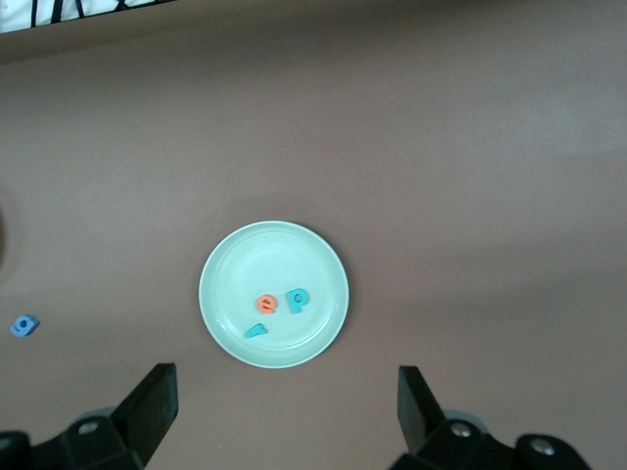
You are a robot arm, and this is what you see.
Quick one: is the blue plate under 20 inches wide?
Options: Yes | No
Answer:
Yes
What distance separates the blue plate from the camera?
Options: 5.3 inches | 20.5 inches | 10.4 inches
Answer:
20.5 inches
